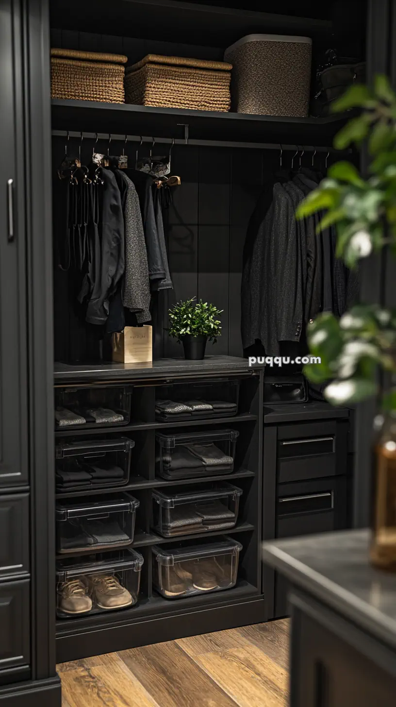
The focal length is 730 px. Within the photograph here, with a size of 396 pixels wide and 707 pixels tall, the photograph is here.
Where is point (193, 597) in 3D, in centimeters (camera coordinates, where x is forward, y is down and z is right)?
(312, 105, -2)

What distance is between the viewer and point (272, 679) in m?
2.72

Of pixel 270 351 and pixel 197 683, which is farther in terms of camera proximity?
pixel 270 351

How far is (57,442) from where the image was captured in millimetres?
2869

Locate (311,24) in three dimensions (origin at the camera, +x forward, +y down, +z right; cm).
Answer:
(309, -139, 48)

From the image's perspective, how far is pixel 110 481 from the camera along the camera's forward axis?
9.59ft

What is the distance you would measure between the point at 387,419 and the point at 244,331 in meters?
2.44

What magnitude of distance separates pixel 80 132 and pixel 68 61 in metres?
0.34

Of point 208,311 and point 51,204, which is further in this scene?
point 208,311

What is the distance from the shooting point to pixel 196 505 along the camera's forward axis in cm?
321

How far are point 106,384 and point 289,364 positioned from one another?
3.36 feet

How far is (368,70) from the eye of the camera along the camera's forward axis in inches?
59.4

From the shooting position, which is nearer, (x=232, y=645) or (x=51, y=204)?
(x=51, y=204)

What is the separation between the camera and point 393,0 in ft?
4.78

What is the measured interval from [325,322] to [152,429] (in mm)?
2005

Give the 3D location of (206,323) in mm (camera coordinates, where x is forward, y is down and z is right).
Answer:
(3160, -129, 37)

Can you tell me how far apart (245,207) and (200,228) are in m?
0.26

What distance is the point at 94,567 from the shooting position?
295 centimetres

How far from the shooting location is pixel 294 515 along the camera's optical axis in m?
3.26

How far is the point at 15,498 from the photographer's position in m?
2.46

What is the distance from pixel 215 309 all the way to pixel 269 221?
1.66ft
